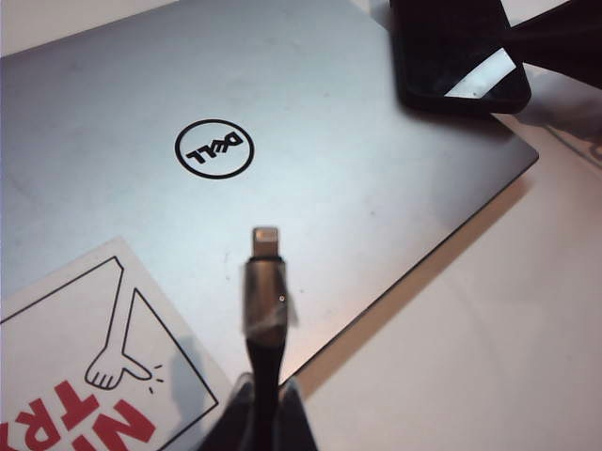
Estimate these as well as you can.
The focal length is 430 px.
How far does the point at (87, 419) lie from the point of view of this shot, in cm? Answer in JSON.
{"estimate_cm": 15.3}
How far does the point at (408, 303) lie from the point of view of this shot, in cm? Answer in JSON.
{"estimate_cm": 21.8}
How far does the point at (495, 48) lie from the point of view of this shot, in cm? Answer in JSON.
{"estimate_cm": 29.9}
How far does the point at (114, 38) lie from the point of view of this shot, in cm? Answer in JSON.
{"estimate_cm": 25.5}
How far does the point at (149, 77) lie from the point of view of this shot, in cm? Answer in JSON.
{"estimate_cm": 24.4}
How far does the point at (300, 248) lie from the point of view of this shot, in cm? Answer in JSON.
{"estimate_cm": 20.4}
